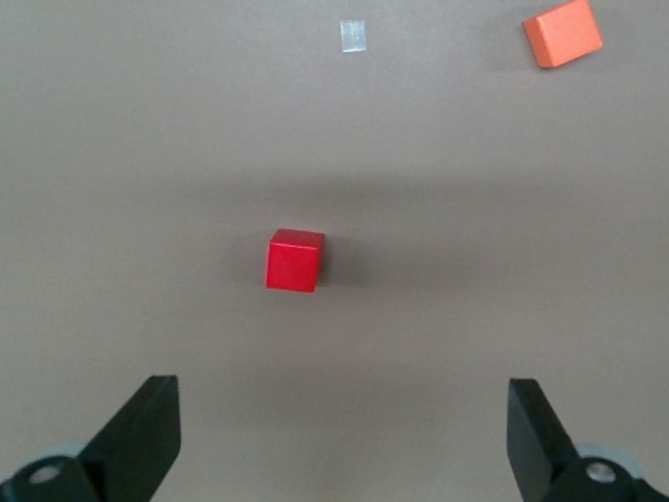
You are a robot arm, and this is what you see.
### Is the red block at 294,251 leftwards compared to the claw? Answer yes or no.
yes

### By how much should the gripper move forward to bring its tips level with the red block at 294,251 in centimetres? Just the number.
38.0

